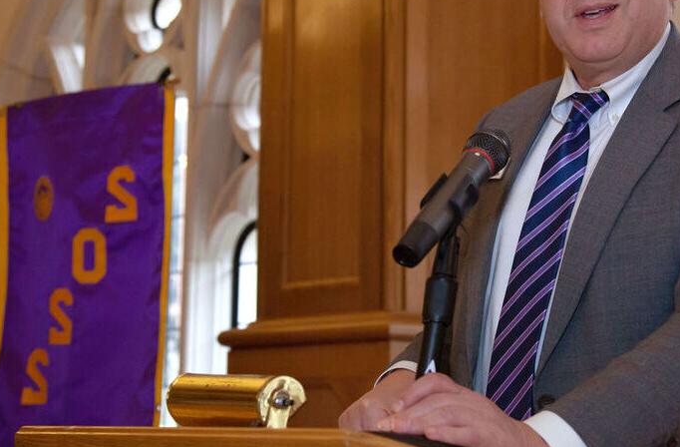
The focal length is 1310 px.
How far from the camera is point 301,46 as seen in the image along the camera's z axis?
12.7 feet

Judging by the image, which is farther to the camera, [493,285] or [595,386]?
[493,285]

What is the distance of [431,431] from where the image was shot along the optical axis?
1264 millimetres

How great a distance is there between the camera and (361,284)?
3581mm

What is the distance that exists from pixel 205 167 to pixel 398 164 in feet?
7.13

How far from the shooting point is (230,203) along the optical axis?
17.7 ft

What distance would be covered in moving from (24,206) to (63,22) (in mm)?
1368

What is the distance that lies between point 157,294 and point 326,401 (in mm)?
1333

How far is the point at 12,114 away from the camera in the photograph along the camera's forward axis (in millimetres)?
5565

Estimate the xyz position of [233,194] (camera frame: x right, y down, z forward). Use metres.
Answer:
(-0.43, -0.12, 5.39)

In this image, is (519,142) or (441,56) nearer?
(519,142)

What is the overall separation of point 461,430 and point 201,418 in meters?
0.31

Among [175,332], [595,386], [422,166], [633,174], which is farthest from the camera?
[175,332]

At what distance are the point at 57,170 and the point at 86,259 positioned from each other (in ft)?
1.43

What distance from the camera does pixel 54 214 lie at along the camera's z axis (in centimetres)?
531

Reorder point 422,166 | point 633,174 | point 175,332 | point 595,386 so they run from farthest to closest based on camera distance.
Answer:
point 175,332 → point 422,166 → point 633,174 → point 595,386

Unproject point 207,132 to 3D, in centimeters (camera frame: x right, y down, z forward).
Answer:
(-55, -38, 550)

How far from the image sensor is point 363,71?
3.64 meters

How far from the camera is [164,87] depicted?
195 inches

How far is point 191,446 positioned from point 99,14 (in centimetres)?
525

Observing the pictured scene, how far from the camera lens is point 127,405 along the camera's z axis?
4.81m

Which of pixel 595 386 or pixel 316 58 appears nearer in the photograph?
pixel 595 386

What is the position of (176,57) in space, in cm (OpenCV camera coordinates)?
(-72, -73, 581)
